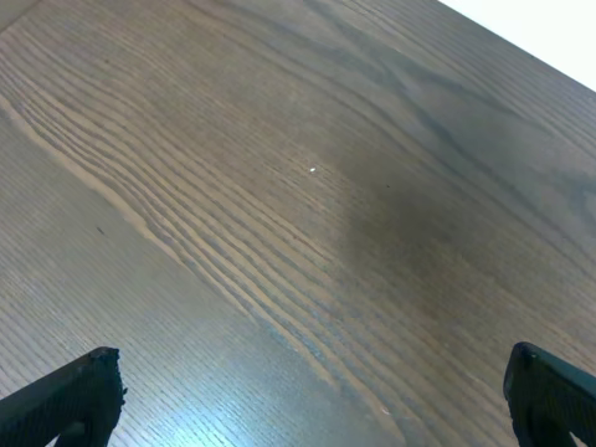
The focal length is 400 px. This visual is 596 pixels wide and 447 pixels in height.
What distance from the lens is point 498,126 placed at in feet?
1.176

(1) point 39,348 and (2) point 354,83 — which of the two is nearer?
(1) point 39,348

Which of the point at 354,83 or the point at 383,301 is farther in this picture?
the point at 354,83

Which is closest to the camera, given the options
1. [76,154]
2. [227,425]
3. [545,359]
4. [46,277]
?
[545,359]

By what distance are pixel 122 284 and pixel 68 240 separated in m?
0.061

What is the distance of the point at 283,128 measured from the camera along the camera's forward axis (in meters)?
0.361

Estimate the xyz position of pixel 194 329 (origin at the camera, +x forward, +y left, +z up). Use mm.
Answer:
(314, 80, -83)

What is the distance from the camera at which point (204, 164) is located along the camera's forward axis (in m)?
0.352

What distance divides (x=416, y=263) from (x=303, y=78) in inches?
7.74

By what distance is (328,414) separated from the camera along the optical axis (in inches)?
11.65

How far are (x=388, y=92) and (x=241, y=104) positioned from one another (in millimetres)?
135

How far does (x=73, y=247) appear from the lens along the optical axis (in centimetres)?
33.4

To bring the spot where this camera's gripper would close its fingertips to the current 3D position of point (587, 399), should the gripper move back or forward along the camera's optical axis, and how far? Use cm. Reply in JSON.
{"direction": "back", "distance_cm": 2.7}

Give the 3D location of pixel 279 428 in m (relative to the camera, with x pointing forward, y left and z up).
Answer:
(0.294, 0.013, -0.151)

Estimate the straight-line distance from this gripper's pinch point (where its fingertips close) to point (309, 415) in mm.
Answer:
228

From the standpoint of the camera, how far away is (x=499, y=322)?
31.2cm

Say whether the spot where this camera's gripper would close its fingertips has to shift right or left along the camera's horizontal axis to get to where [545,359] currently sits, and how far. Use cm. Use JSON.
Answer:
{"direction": "right", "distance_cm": 5.1}

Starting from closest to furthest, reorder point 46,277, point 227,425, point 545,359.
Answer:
point 545,359
point 227,425
point 46,277

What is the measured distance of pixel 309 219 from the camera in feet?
1.106

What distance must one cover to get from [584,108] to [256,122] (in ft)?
0.987

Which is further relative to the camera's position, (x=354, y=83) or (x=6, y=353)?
(x=354, y=83)

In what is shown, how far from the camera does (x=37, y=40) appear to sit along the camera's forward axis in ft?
1.284

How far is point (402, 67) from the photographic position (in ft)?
1.235

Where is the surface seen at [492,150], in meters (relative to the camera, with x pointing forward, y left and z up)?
(0.352, -0.172, 0.064)

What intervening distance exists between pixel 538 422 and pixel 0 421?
3.93 inches

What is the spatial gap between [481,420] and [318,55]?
338mm

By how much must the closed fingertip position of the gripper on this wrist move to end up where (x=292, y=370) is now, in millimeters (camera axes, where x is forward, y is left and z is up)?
(210, 5, -77)
